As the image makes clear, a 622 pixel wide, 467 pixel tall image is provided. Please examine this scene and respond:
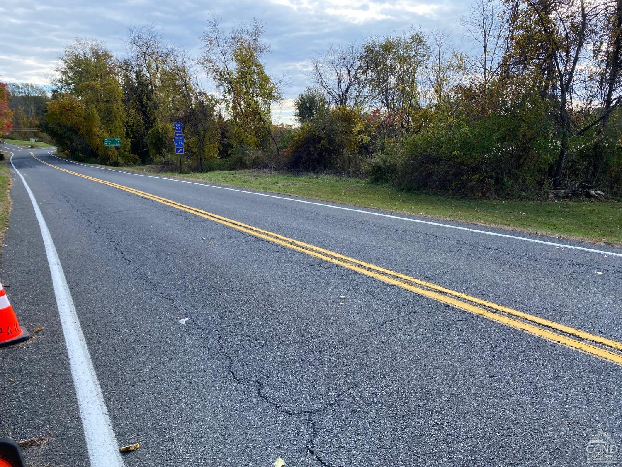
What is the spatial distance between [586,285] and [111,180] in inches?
855

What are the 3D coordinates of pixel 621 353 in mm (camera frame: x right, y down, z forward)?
(2509, 964, 3182)

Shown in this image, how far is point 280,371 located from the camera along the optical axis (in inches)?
123

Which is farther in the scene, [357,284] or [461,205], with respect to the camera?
[461,205]

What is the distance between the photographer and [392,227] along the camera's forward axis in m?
8.23

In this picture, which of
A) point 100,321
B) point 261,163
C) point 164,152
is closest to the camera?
point 100,321

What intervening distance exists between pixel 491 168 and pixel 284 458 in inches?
528

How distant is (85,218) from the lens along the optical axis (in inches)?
392

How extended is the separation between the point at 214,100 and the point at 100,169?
1121cm

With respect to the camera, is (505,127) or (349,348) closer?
(349,348)

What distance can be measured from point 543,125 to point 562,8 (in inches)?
154

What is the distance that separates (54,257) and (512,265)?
7.21 m

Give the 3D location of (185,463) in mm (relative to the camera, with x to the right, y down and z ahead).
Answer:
(-725, 1321, 2270)

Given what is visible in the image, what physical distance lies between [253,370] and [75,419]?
4.08ft

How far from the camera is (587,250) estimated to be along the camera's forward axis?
634 cm

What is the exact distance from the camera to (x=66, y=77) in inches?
1944

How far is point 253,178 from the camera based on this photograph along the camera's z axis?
75.2 feet

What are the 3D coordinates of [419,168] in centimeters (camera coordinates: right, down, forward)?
(415, -248, 1509)

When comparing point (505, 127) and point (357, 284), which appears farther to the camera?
point (505, 127)

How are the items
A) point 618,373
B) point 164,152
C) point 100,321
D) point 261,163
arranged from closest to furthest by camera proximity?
1. point 618,373
2. point 100,321
3. point 261,163
4. point 164,152

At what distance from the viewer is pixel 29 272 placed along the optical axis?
5840 millimetres

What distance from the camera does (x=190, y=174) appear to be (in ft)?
88.6

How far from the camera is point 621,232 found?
8.40m
